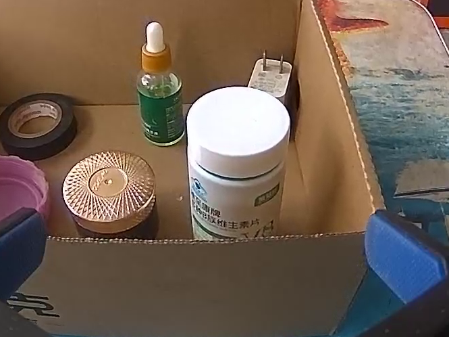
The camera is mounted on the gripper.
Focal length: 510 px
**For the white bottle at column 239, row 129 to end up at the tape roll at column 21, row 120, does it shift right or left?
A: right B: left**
B

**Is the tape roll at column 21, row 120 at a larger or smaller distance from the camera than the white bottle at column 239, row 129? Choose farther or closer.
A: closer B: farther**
B

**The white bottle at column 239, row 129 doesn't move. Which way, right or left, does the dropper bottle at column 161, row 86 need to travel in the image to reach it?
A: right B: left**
A

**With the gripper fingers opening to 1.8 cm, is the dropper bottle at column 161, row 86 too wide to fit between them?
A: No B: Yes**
B

